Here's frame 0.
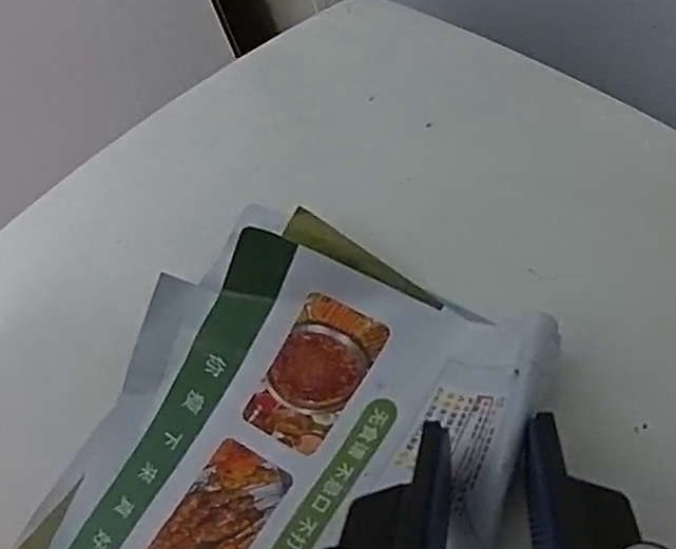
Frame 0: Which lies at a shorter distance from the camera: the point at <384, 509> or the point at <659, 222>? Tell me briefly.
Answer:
The nearer one is the point at <384, 509>.
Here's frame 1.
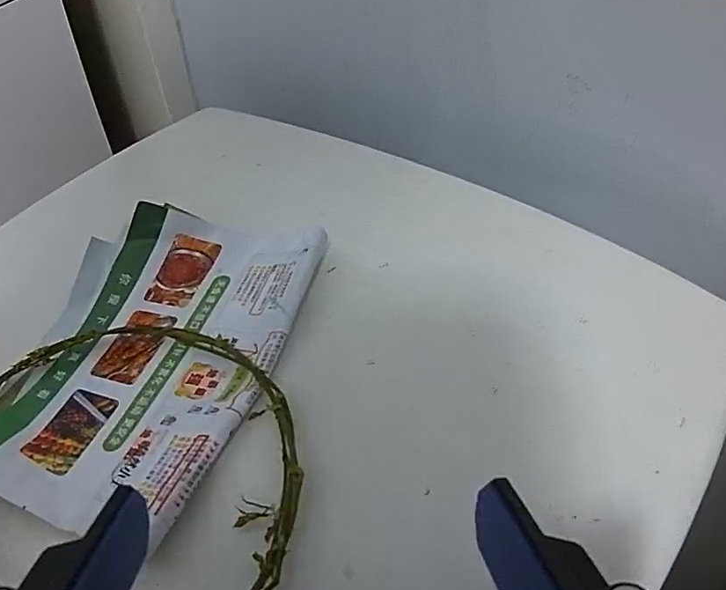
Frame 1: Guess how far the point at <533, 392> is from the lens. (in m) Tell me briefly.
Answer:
I'd estimate 0.171 m.
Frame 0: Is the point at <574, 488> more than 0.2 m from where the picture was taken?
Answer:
No.
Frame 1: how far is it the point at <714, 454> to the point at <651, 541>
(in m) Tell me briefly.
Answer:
Just about 0.044 m.
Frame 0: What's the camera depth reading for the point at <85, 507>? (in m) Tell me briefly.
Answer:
Close to 0.153 m.
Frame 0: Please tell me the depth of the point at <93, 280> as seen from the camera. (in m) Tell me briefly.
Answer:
About 0.214 m from the camera.
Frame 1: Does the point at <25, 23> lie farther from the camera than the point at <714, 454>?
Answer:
Yes.
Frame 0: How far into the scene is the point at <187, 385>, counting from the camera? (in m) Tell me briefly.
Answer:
It's roughly 0.163 m from the lens.
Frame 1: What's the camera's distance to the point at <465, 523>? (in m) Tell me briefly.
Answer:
About 0.139 m.
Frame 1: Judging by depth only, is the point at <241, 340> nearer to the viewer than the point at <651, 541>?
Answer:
No.
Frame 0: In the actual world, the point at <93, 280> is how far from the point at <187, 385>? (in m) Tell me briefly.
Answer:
It's about 0.074 m.
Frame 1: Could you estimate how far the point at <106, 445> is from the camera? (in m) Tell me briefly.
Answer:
Approximately 0.160 m.
